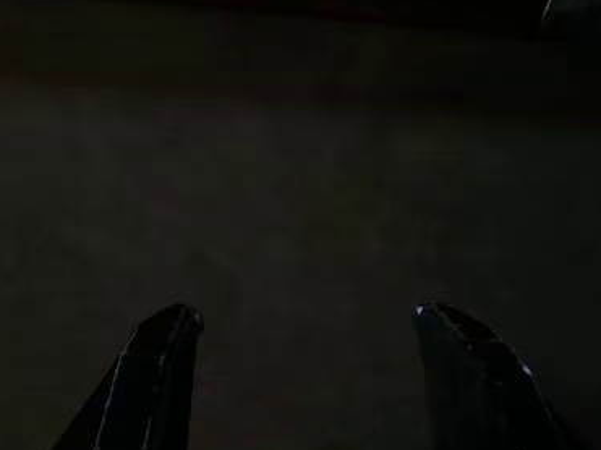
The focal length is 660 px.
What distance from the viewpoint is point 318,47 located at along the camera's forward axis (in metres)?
0.27

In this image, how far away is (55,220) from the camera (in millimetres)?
318

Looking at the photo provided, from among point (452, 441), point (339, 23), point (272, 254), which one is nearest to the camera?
point (452, 441)

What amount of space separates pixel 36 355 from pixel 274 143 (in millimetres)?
203

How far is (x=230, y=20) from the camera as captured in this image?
25.4cm

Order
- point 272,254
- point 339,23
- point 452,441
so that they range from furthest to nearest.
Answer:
point 272,254, point 339,23, point 452,441

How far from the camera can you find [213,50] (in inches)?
10.33

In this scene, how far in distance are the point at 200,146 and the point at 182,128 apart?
1.2 centimetres

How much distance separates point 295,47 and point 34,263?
0.18 metres

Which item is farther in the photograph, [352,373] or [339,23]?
[352,373]

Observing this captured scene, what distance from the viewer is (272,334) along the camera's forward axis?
0.38 metres

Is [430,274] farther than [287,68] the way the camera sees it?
Yes

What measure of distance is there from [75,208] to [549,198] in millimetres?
230

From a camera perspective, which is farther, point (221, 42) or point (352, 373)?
point (352, 373)

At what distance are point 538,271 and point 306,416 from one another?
175mm

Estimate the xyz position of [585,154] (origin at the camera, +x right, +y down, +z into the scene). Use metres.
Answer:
(0.130, -0.032, 0.311)

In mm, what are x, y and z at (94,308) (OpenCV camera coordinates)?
(-114, 46, 359)

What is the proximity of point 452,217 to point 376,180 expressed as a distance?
0.155 feet

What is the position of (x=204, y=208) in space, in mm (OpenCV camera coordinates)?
(-47, -8, 319)

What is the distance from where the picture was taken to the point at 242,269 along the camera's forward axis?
1.140 ft

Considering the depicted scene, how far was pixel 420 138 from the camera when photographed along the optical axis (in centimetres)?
30.0

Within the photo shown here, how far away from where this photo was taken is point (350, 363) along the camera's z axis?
401 millimetres

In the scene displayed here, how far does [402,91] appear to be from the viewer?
28.2 cm
